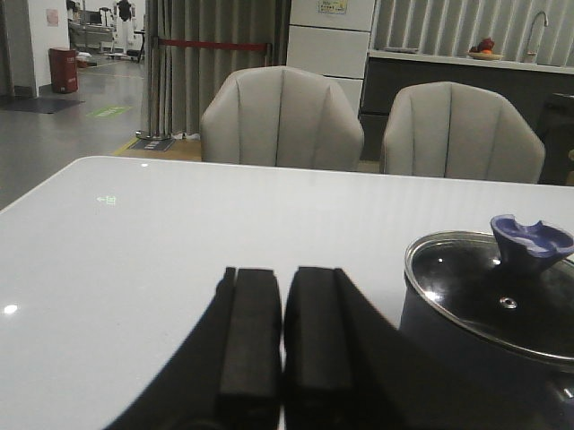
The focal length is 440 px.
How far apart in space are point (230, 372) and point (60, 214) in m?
0.609

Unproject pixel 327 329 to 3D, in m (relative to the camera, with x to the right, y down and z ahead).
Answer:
(0.008, 0.028, 0.091)

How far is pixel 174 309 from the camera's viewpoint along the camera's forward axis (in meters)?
0.431

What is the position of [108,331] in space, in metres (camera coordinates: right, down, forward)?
(-0.159, 0.121, 0.394)

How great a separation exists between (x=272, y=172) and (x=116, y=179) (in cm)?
29.0

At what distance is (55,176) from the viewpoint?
0.741 m

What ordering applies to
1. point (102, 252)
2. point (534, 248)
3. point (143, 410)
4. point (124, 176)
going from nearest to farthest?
point (143, 410)
point (534, 248)
point (102, 252)
point (124, 176)

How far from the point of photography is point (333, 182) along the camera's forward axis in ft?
2.787

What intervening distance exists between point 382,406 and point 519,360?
261 millimetres

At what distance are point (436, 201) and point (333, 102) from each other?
0.638 metres

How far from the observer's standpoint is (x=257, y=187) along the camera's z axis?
0.786 metres

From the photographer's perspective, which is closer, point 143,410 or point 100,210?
point 143,410

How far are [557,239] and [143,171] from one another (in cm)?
67.6

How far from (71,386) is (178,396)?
12.73 inches

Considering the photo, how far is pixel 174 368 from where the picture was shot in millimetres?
75

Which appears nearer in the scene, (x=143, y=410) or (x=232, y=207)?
(x=143, y=410)

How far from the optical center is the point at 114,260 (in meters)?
0.510

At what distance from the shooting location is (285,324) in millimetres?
102

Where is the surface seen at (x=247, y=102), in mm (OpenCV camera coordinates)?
(-125, -285, 1353)

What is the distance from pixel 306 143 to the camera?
1382 mm

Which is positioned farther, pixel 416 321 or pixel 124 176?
pixel 124 176

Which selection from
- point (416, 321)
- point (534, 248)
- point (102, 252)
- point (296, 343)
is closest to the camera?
point (296, 343)

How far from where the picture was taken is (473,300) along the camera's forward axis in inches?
12.45
